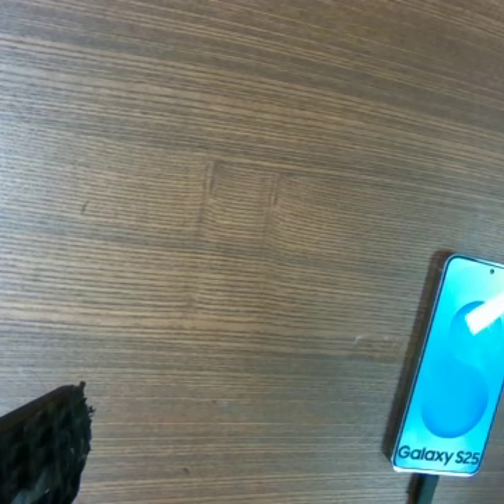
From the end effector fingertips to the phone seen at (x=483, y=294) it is nine inches.
